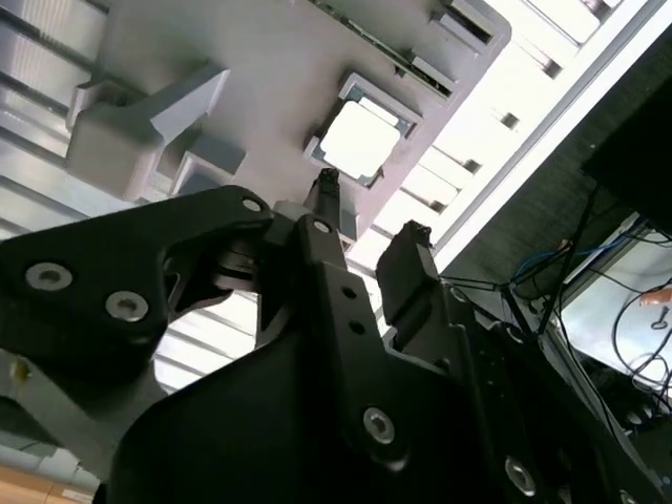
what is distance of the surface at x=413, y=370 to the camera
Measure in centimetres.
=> 8.5 centimetres
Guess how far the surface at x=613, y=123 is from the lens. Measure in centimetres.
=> 110.9 centimetres
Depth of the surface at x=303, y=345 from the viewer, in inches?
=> 3.2 inches
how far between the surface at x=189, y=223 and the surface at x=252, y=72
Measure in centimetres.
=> 20.8 centimetres
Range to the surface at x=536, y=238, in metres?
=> 1.317 metres
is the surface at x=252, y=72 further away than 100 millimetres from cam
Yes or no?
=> Yes
